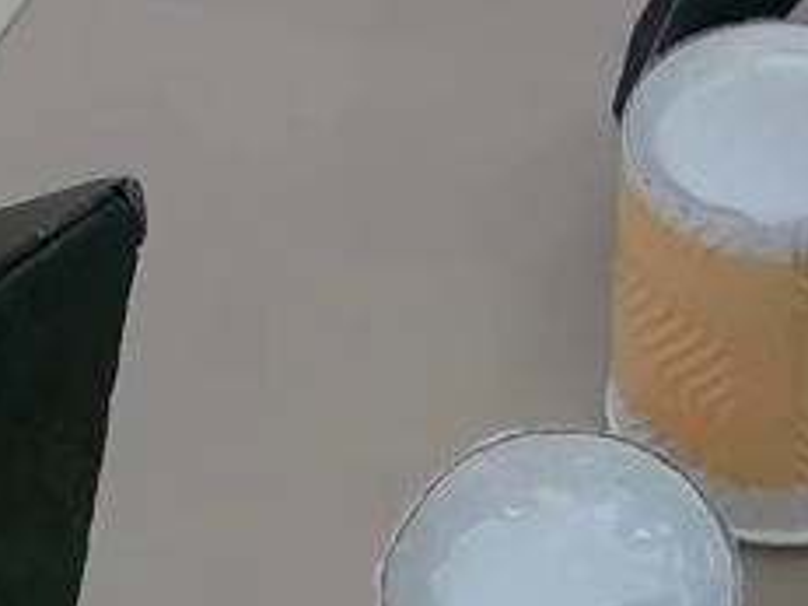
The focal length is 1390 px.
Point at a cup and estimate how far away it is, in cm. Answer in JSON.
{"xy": [806, 401], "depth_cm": 24.4}
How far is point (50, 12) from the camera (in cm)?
41.2
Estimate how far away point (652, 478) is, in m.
0.194
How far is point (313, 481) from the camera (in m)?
0.294
